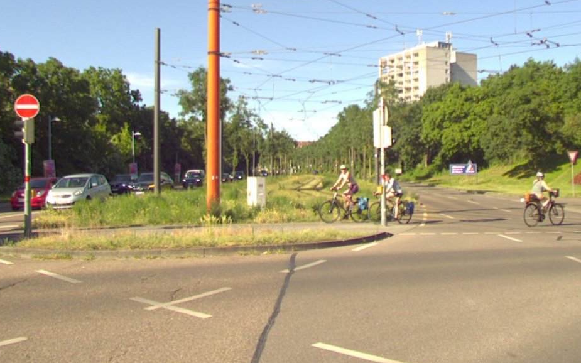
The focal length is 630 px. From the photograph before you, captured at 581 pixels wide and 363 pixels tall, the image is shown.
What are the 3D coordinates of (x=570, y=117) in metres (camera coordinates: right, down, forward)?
(29.14, -6.46, 65.55)

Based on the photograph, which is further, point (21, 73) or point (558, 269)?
point (21, 73)

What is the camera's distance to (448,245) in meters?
13.6

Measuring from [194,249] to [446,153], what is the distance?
6966cm

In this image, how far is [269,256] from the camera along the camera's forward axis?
37.5ft

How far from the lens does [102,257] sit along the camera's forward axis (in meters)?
11.3

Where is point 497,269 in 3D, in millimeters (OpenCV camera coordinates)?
(3286, 1354, 10039)

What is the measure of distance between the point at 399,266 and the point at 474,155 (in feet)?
216

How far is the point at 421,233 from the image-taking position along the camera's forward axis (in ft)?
55.8

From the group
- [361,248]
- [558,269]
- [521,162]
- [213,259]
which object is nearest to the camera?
[558,269]

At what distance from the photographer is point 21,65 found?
5326 cm

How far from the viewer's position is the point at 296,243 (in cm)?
1240

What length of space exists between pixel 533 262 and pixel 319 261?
3.72m

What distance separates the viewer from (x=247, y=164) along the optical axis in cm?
6354

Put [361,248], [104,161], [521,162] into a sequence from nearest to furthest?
[361,248], [521,162], [104,161]

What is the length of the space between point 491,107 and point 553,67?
14.9 m

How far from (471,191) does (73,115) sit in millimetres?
35601

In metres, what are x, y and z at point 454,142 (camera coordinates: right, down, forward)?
(19.20, -4.38, 73.39)

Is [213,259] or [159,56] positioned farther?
[159,56]

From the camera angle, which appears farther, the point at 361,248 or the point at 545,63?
the point at 545,63

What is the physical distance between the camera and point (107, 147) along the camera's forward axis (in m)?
65.4

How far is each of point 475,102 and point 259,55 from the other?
198 feet

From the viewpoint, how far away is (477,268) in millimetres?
10275
